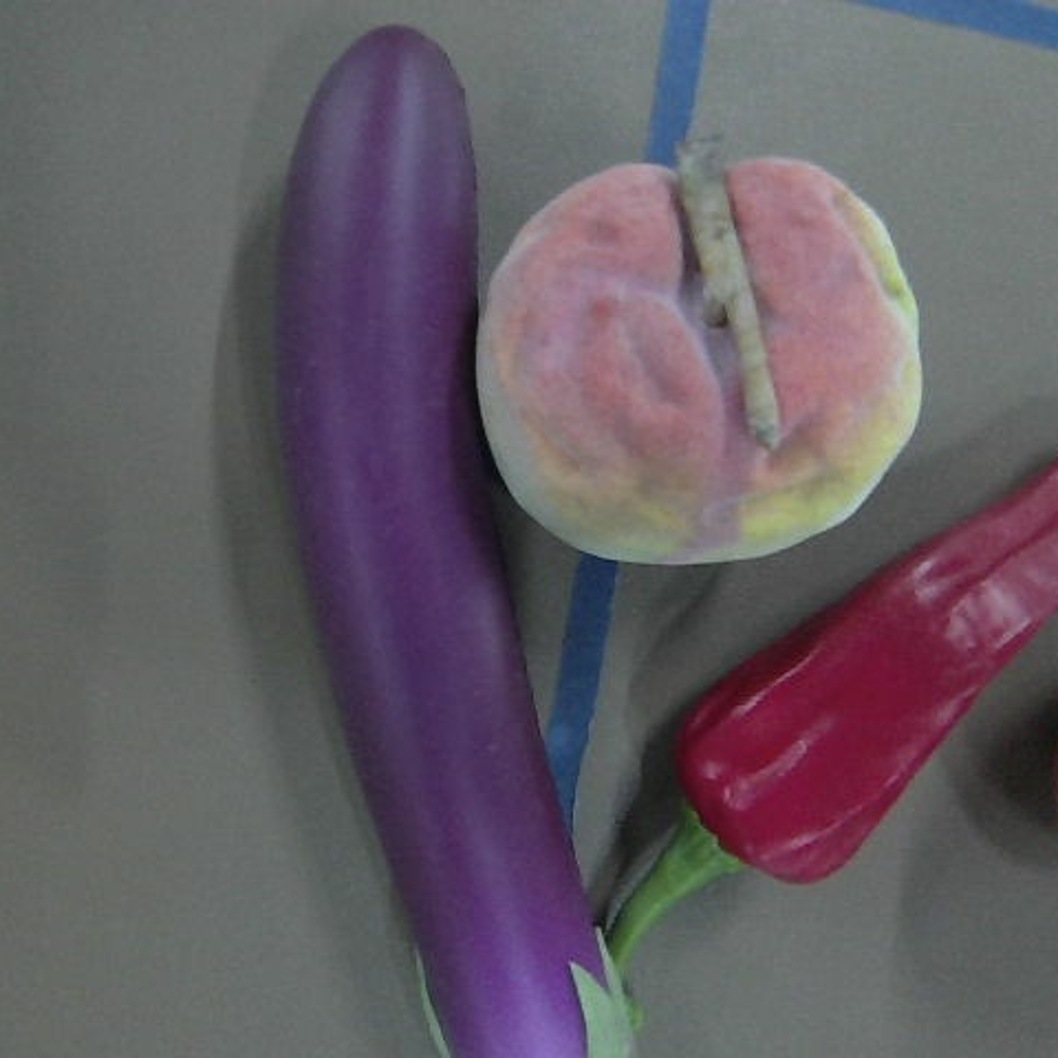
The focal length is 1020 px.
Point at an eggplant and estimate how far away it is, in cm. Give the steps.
Position in the image: (378, 254)
Endpoints: (306, 574), (499, 540)
Span in the image = sqrt((499 - 306)**2 + (574 - 540)**2) = 196 px
Actual span ~ 3.9 cm
Depth = focal length * actual span / span in the image = 1020 * 3.9 / 196 = 20.3 cm
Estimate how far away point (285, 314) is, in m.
0.20
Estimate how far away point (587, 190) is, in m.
0.18
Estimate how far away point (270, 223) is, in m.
0.23
